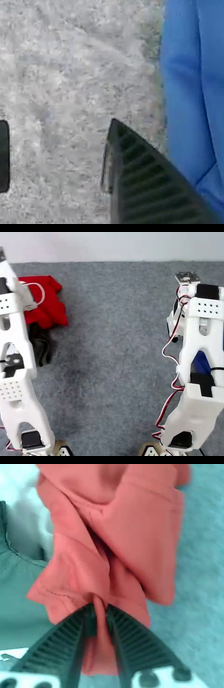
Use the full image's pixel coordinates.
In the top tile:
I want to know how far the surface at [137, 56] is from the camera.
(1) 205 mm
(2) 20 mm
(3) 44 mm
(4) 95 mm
(1) 205 mm
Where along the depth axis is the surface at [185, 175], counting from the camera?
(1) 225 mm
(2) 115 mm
(1) 225 mm
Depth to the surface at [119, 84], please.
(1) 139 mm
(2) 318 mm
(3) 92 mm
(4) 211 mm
(4) 211 mm
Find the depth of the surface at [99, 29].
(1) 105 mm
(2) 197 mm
(2) 197 mm
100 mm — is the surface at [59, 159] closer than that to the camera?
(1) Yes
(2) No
(2) No
